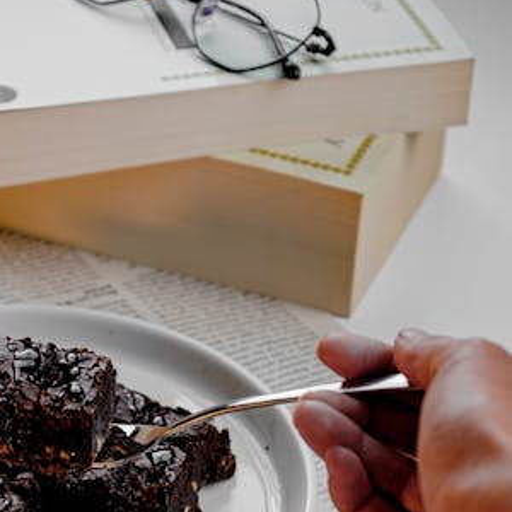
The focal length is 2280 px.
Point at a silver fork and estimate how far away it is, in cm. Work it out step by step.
Pixel: (244, 405)
Edges: (101, 463), (401, 374)
Apparent size = √((401 − 101)² + (463 − 374)²) = 313 px
Physical size ≈ 10.8 cm
Depth = focal length × physical size / apparent size = 2280 × 10.8 / 313 = 78.7 cm
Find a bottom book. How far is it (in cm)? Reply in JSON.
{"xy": [198, 207], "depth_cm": 91.5}
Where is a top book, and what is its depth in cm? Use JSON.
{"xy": [157, 77], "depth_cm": 87.4}
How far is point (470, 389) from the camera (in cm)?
67.3
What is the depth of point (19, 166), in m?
0.88
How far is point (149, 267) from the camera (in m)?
0.94
